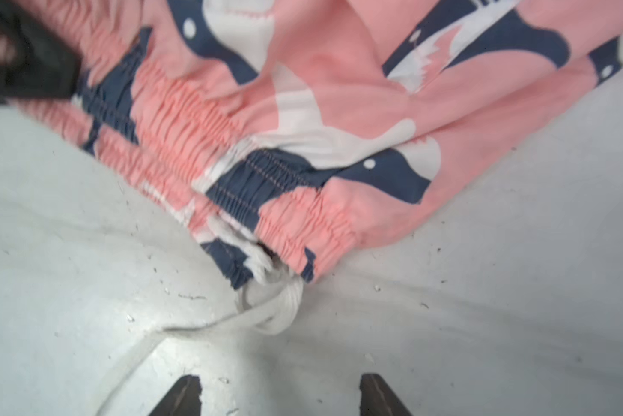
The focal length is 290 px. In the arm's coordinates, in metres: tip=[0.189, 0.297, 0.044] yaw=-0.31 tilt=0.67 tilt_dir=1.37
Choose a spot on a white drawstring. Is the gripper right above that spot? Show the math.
White drawstring: pixel (270, 314)
Spot straight below the gripper: (291, 366)
Error right in the picture: about -0.010 m
Error up in the picture: about 0.020 m
Picture right, in the arm's axes = (cos(yaw), sin(yaw)) = (cos(-0.31), sin(-0.31)) = (0.952, -0.305)
Picture up, in the arm's axes = (-sin(yaw), cos(yaw)) = (0.305, 0.952)
Move = error right * picture right + error up * picture up = -0.010 * (0.952, -0.305) + 0.020 * (0.305, 0.952) = (-0.003, 0.022) m
New position = tip + move = (0.189, 0.297) + (-0.003, 0.022) = (0.186, 0.319) m
Length of the move = sqrt((-0.003)^2 + 0.022^2) = 0.022 m
Lined up (within 0.02 m)? 0.022 >= 0.02, so no
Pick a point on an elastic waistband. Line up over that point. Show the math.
Elastic waistband: pixel (191, 116)
Spot straight below the gripper: (291, 366)
Error right in the picture: about -0.037 m
Error up in the picture: about 0.091 m
Picture right, in the arm's axes = (cos(yaw), sin(yaw)) = (cos(-0.31), sin(-0.31)) = (0.952, -0.305)
Picture up, in the arm's axes = (-sin(yaw), cos(yaw)) = (0.305, 0.952)
Move = error right * picture right + error up * picture up = -0.037 * (0.952, -0.305) + 0.091 * (0.305, 0.952) = (-0.007, 0.098) m
New position = tip + move = (0.189, 0.297) + (-0.007, 0.098) = (0.182, 0.395) m
Length of the move = sqrt((-0.007)^2 + 0.098^2) = 0.098 m
Lined up already (within 0.02 m)? 0.098 >= 0.02, so no
